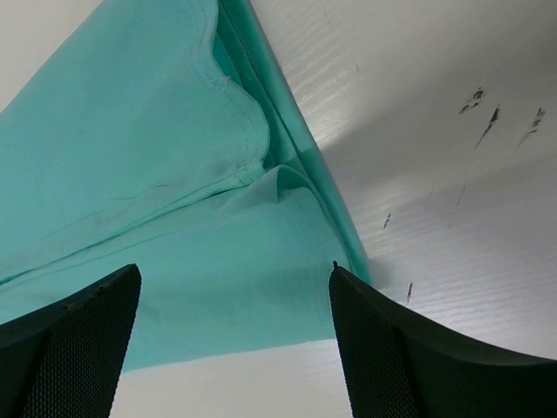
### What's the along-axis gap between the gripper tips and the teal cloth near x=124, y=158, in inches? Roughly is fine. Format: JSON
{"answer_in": 4}

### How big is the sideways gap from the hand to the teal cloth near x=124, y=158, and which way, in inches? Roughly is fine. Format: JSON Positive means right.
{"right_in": -3}

